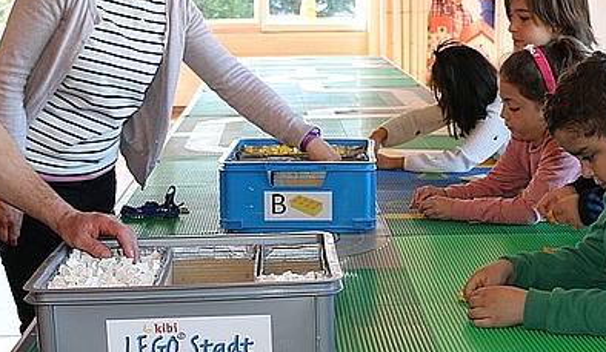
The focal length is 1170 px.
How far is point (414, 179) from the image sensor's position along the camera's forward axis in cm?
286

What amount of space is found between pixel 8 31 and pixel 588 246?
3.99 ft

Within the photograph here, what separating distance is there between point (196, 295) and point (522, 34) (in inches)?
70.2

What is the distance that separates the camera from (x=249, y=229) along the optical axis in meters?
2.19

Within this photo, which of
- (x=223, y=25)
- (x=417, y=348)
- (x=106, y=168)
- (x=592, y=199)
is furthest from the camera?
(x=223, y=25)

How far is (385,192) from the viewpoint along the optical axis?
269cm

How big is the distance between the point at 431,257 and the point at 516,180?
0.63 meters

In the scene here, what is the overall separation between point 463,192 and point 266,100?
0.49m

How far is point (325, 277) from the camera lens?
138 cm

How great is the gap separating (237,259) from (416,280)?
16.5 inches

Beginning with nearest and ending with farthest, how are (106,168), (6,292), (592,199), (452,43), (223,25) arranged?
(592,199) → (106,168) → (452,43) → (6,292) → (223,25)

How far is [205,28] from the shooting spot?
2.60 metres

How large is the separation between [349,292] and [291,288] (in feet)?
1.61

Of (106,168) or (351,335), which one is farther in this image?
(106,168)

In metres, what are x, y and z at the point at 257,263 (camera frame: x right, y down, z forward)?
(-0.06, 0.11, 1.55)

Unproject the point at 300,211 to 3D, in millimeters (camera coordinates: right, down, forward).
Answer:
(-3, 66, 2207)

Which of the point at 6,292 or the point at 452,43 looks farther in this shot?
the point at 6,292

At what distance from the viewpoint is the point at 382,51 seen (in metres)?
9.31

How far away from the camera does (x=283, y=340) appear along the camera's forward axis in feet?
4.53

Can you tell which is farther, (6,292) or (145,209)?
(6,292)

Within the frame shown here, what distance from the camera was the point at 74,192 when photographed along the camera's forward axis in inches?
99.2

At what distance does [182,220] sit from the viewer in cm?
236

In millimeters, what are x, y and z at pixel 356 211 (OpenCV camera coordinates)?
(100, 66, 2202)
